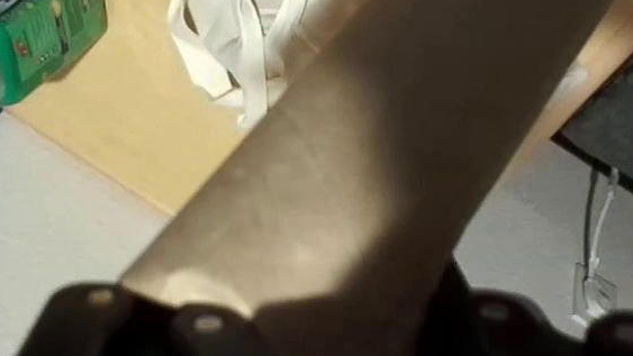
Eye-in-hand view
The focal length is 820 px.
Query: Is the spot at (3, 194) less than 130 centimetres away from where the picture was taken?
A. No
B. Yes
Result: B
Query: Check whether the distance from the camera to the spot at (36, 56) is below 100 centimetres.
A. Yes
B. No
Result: A
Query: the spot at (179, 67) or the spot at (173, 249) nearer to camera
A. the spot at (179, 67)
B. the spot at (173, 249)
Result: B
